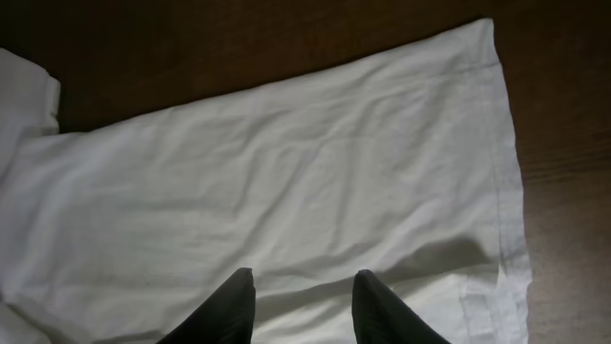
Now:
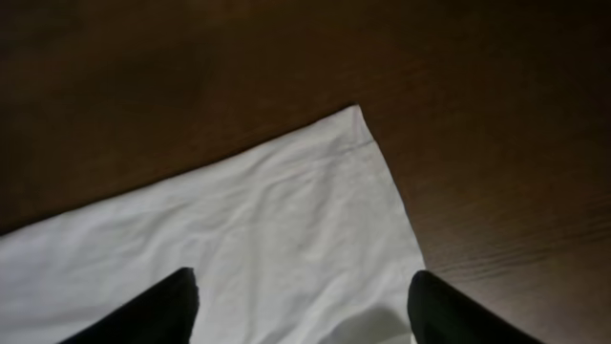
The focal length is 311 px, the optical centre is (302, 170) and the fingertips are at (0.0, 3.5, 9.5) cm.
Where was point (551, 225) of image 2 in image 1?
out of view
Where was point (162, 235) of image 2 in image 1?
[261, 140]
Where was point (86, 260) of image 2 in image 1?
[186, 156]
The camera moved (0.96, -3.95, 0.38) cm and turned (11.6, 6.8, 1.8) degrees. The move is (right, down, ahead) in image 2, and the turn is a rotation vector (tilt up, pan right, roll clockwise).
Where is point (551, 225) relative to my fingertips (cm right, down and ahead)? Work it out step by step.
In image 1: out of view, so can't triangulate
Estimated depth ≈ 25.4 cm
Right of the camera ≈ 20.6 cm
Down from the camera ≈ 4.6 cm
From the fingertips = (right, down, depth) - fingertips = (20.6, 4.6, 25.4) - (0.0, 3.5, 9.5) = (20.6, 1.1, 15.9) cm
Between the fingers? no
